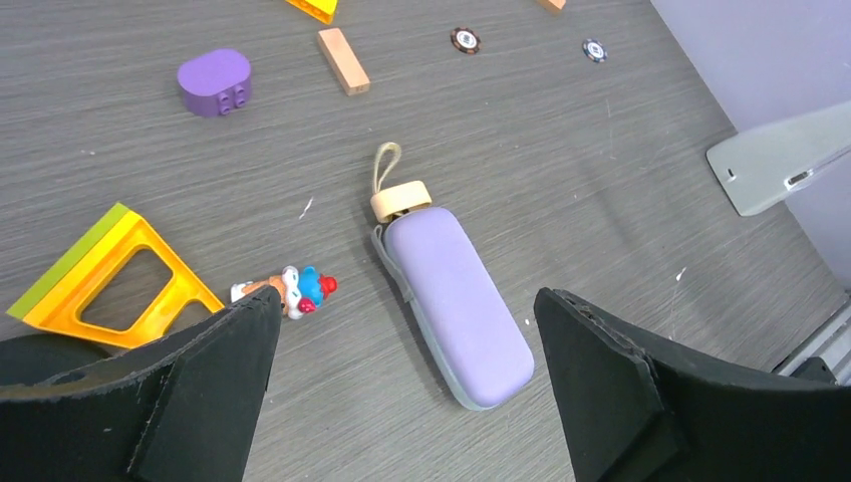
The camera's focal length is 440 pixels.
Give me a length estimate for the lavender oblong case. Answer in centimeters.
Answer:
about 25.0 cm
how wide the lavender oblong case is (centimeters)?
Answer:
about 7.5 cm
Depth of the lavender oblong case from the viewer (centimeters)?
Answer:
about 36.2 cm
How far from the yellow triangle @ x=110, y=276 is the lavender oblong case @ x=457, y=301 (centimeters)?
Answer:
about 26.0 cm
